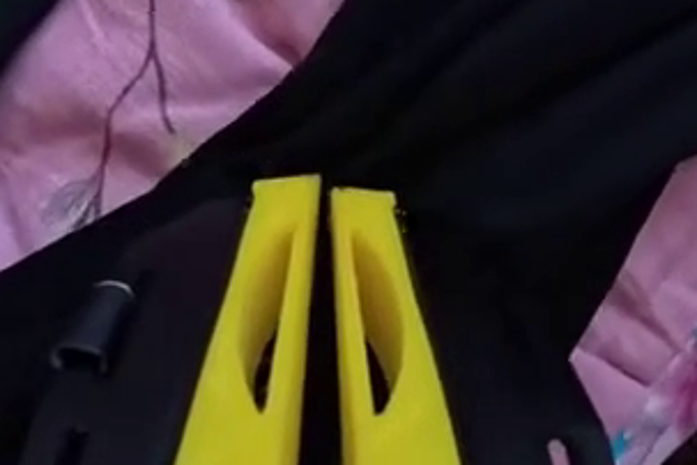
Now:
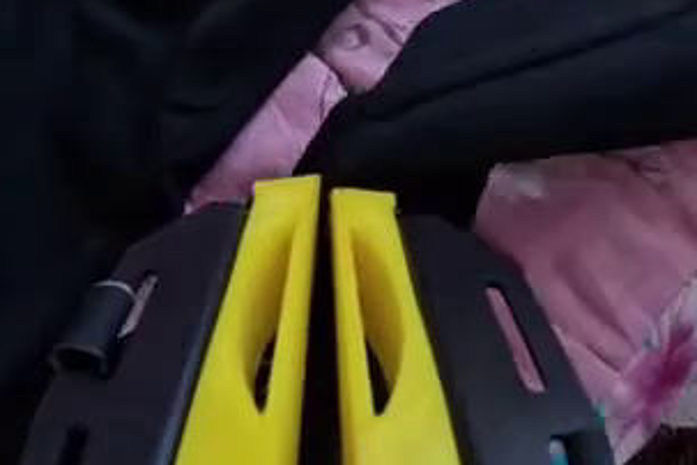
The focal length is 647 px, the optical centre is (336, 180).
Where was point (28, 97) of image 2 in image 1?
out of view
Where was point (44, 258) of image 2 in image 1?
out of view
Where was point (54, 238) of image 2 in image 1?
out of view
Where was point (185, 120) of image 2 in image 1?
out of view
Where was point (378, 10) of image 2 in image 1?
out of view
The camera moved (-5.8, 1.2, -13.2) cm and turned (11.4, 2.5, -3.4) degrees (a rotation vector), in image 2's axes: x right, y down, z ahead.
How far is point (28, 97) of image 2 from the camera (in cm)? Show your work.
Same point in image 1: out of view, so can't triangulate
Estimated depth ≈ 31.6 cm
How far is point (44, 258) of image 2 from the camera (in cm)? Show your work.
Same point in image 1: out of view, so can't triangulate
Estimated depth ≈ 29.1 cm
